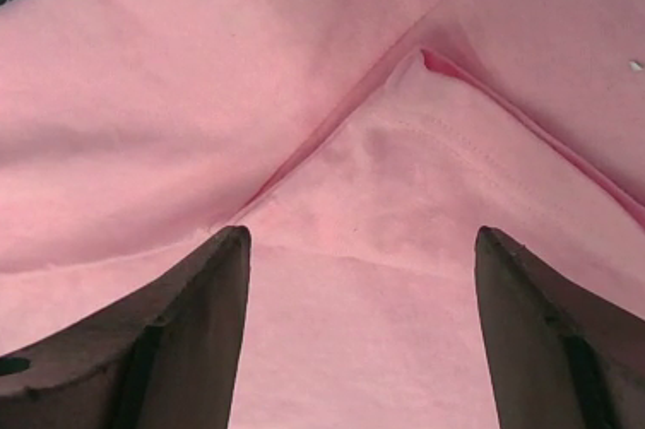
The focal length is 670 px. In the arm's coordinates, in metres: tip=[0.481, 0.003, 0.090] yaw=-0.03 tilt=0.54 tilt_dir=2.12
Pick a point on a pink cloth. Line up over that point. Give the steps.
Pink cloth: pixel (526, 7)
Where the gripper would land: (425, 135)
Error right in the picture ≈ 0.026 m
Error up in the picture ≈ 0.039 m
Picture right, in the arm's axes = (cos(yaw), sin(yaw)) = (cos(-0.03), sin(-0.03)) = (1.000, -0.030)
Picture up, in the arm's axes = (-sin(yaw), cos(yaw)) = (0.030, 1.000)
Move = error right × picture right + error up × picture up = 0.026 × (1.000, -0.030) + 0.039 × (0.030, 1.000) = (0.027, 0.038) m
Target = tip + move = (0.481, 0.003) + (0.027, 0.038) = (0.508, 0.041) m
Distance to move = √(0.027² + 0.038²) = 0.047 m
Already lined up (within 0.02 m)? 0.047 ≥ 0.02, so no
